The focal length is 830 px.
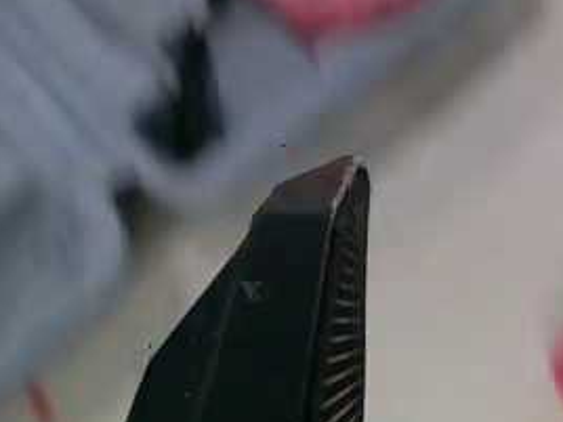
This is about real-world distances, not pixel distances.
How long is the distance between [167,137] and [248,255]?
137mm

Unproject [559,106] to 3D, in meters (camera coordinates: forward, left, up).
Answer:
(0.206, -0.072, 0.027)

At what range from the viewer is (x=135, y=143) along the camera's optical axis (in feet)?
0.672

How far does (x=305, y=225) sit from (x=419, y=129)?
139 millimetres

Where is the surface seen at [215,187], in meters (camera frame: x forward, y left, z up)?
(0.196, 0.015, 0.006)

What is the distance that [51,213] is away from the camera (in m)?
0.202

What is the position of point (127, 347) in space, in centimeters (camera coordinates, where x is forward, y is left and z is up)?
(20.1, 3.4, -3.0)

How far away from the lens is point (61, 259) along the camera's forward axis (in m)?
0.196

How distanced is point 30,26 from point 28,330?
0.082 meters

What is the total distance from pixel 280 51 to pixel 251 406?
165 millimetres

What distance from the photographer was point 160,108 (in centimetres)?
21.1

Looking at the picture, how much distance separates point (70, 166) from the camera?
203mm

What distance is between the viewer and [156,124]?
21.0cm

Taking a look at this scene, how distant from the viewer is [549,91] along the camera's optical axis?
0.681 feet

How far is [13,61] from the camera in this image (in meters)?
0.216

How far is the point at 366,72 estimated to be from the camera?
0.203 metres

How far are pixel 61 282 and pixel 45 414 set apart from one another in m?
0.030
